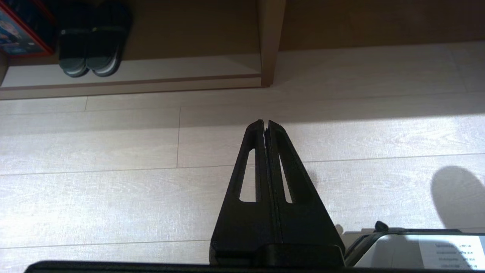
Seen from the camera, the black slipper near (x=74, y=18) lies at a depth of 29.9 in.
